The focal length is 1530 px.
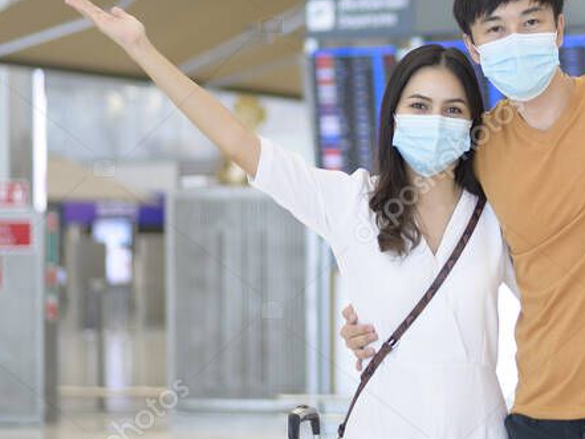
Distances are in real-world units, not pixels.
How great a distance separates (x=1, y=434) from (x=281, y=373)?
2.02 m

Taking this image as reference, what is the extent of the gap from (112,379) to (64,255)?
17033mm

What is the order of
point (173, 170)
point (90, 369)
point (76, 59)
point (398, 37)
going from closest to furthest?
point (398, 37), point (76, 59), point (90, 369), point (173, 170)

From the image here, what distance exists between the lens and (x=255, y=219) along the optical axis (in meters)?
10.5

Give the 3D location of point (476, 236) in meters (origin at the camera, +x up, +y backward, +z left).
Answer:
(-0.03, -2.68, -0.32)

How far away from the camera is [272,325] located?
1036 centimetres

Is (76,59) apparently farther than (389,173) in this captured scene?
Yes

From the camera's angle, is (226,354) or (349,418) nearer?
(349,418)

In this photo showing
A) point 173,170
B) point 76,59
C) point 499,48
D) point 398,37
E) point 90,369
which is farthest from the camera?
point 173,170

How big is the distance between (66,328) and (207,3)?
56.2ft

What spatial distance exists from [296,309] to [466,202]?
25.0 ft

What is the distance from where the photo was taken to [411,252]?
105 inches

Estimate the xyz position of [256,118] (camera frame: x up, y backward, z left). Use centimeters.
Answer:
(114, -1734, 40)

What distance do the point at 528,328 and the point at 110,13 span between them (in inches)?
37.6

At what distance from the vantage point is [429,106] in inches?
104

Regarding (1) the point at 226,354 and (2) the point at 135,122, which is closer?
(1) the point at 226,354

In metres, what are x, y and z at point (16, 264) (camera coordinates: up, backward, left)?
(-0.34, -11.46, 2.04)

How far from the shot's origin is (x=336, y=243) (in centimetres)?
275

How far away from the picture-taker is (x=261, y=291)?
413 inches

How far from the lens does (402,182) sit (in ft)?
8.90

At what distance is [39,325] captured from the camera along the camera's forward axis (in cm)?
1140

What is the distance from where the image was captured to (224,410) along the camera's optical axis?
10472mm

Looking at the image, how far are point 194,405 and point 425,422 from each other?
801cm
